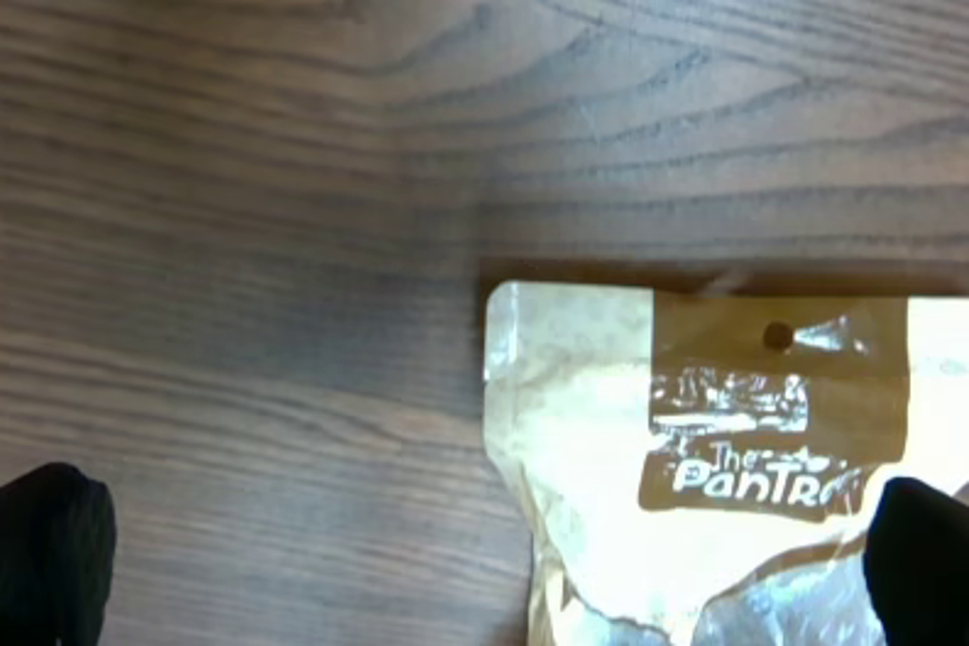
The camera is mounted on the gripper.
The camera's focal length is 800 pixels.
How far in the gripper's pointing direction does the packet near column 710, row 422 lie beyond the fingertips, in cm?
9cm

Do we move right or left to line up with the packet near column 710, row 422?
right

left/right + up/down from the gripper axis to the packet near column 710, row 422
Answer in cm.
6cm right, then 6cm down

